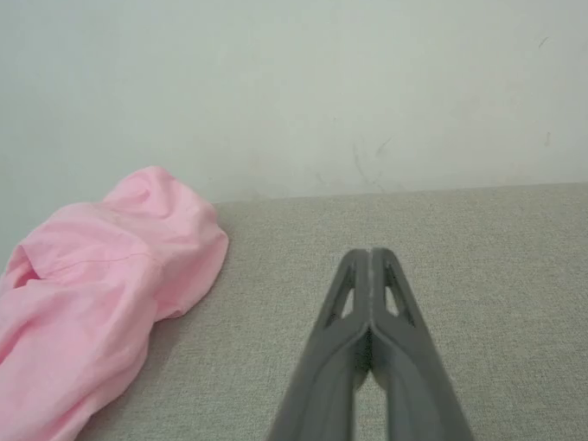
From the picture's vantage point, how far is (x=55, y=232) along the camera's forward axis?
0.349 metres

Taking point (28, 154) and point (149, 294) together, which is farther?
point (28, 154)

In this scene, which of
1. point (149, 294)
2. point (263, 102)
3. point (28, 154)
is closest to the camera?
point (149, 294)

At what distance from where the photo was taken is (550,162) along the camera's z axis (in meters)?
0.547

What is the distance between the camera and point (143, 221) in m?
0.362

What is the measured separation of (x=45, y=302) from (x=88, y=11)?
38.1 cm

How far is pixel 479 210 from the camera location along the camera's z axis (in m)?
0.388

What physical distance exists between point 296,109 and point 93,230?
308mm

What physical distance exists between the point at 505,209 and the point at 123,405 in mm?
340

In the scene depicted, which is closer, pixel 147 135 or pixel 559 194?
pixel 559 194

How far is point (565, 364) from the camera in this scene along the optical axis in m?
0.230

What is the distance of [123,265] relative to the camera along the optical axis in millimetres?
316

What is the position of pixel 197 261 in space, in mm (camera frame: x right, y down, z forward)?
(-73, 32, 359)

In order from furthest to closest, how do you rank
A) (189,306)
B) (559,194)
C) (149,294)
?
(559,194)
(189,306)
(149,294)

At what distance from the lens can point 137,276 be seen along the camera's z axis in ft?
0.996

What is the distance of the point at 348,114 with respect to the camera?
0.558 meters

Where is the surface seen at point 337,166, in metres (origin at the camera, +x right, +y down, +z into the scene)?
(0.061, -0.076, 0.608)

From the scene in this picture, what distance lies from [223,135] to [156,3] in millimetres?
174

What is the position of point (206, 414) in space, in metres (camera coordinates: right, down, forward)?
(-0.050, 0.114, 0.270)

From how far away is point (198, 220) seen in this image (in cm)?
37.7

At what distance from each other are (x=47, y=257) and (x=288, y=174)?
342mm

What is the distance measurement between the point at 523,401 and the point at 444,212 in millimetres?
208
